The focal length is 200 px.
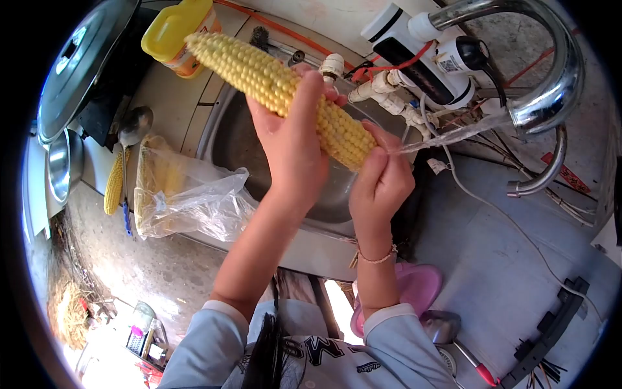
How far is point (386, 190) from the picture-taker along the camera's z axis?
182 millimetres

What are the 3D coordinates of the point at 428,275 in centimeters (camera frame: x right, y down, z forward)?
(38.7, 28.3, 65.0)

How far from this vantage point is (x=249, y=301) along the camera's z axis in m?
0.23

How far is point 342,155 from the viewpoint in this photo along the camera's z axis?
17.9 cm

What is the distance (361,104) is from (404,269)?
49.1cm

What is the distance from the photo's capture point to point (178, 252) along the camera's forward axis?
3.709 ft

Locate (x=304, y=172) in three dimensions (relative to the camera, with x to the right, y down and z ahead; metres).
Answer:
(-0.018, -0.023, 0.155)

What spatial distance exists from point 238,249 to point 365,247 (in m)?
0.15

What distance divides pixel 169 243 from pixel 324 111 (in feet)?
4.97

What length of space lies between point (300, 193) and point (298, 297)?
0.42 meters

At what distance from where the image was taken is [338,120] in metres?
0.16

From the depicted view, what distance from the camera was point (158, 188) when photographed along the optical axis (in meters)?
0.33

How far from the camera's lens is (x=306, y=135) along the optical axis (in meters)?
0.14

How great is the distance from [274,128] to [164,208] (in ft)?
1.17

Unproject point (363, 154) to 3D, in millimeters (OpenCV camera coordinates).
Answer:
(34, -43, 180)

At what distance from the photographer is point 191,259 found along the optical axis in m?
1.12

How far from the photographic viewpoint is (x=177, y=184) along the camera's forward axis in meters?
0.35
